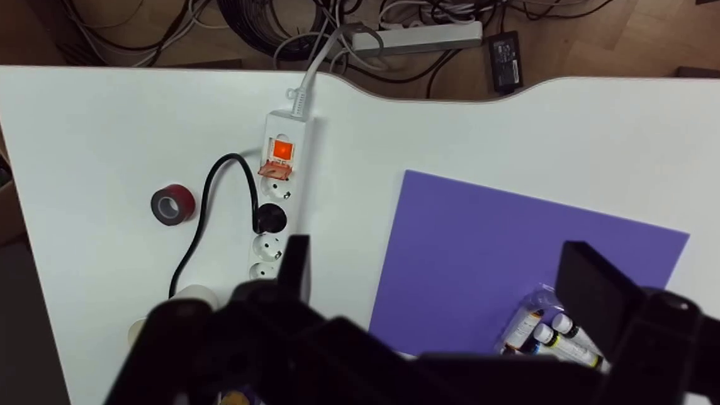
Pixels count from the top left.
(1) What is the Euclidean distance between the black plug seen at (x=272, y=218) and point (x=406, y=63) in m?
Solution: 0.79 meters
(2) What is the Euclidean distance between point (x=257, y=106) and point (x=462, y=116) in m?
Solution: 0.25 meters
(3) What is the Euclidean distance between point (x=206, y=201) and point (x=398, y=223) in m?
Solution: 0.26 meters
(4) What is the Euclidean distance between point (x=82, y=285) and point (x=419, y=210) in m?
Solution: 0.54 meters
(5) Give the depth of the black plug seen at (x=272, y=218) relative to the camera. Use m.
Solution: 0.56 meters
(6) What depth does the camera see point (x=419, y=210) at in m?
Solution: 0.57 meters
